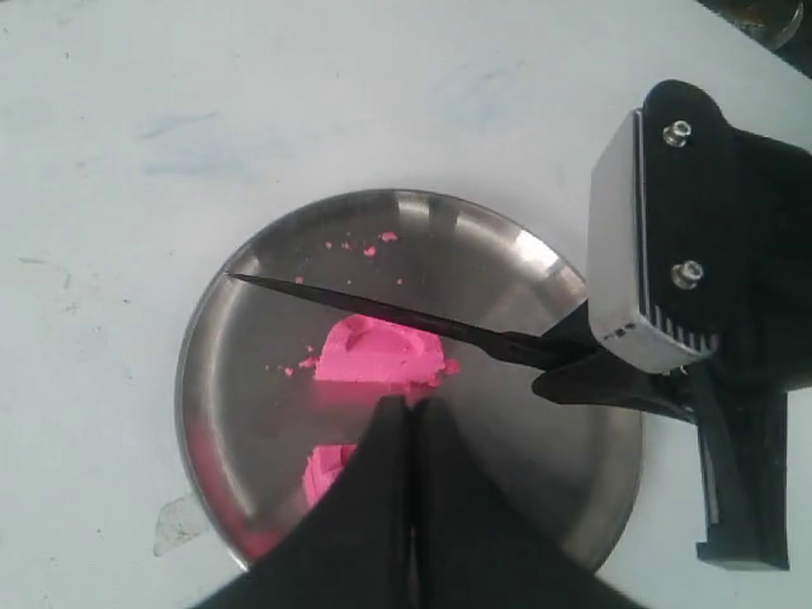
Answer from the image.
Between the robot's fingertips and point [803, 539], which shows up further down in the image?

In the image, point [803, 539] appears further down.

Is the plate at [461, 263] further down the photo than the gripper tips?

No.

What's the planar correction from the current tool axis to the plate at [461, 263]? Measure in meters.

Move 0.036 meters right and 0.066 meters down.

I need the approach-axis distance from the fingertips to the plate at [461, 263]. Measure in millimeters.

Roughly 292 millimeters ahead of the tips.

